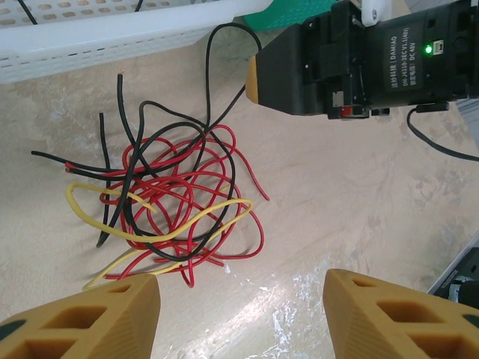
(1) To point the jaws dead-on at the white basket @ <77, 35>, how much should they move horizontally and vertically in the gripper frame?
[A] right by 9.2 cm, down by 7.3 cm
[B] left by 9.2 cm, down by 7.3 cm
[C] left by 9.2 cm, up by 7.3 cm
[D] right by 9.2 cm, up by 7.3 cm
Solution: [C]
(2) Along the approach vector, what's the offset from the TCP to the white basket @ <77, 35>?
[A] 11.2 cm
[B] 17.6 cm
Solution: [A]
(3) What lateral correction lines the TCP up with the teal basket @ <283, 13>?
[A] left by 4.7 cm
[B] right by 4.7 cm
Solution: [B]
(4) Quick check: fingertips to the teal basket @ <283, 13>, along the approach axis, how far?
[A] 28.3 cm
[B] 14.2 cm
[C] 112.6 cm
[D] 56.4 cm
Solution: [A]
